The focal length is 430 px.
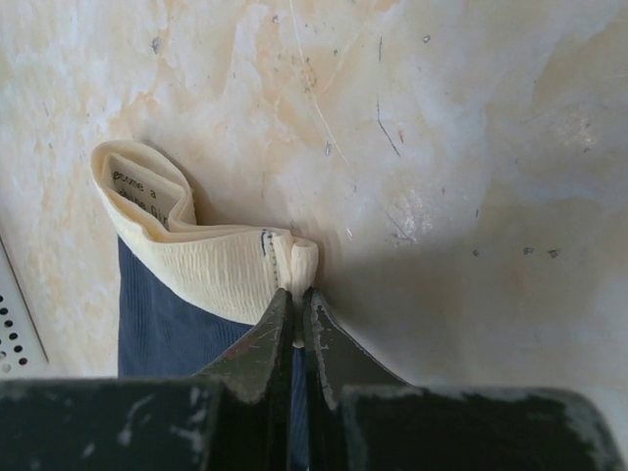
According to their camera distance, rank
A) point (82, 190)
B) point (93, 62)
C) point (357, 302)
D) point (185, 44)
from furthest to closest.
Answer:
point (82, 190)
point (93, 62)
point (185, 44)
point (357, 302)

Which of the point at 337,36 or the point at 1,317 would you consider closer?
the point at 337,36

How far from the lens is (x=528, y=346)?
0.11 meters

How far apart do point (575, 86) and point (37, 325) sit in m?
0.54

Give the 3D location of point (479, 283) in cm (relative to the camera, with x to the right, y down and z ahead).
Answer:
(4.3, 1.2, 11.0)

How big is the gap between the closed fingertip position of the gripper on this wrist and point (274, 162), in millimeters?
48

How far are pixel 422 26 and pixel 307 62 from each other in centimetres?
3.8

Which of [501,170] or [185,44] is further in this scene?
[185,44]

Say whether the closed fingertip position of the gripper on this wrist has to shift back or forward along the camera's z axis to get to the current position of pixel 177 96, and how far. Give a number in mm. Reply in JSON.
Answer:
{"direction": "forward", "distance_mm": 31}

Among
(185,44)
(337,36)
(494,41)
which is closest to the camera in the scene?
(494,41)

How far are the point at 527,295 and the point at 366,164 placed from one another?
55 mm

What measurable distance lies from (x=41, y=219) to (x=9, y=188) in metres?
0.08

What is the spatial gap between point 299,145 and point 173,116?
7.6 cm

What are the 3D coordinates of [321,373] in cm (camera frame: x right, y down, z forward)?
(0.1, 2.5, 7.8)

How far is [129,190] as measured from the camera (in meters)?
0.19

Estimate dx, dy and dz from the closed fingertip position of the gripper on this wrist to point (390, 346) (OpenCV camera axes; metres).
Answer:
(0.029, 0.014, -0.013)

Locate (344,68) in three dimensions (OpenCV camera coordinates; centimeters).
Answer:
(0.9, -4.8, 12.1)

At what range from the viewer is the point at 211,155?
17.3 cm

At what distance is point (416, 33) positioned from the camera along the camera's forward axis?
10.5cm

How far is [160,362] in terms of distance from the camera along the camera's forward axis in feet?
0.79

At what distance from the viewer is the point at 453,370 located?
122mm

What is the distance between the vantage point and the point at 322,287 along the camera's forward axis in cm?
15.0

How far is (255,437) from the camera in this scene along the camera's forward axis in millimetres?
49

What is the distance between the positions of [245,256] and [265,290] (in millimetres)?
14

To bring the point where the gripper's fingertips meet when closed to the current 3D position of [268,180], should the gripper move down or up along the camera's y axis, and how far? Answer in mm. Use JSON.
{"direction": "up", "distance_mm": 42}

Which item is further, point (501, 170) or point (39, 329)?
point (39, 329)

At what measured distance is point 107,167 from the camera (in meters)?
0.19
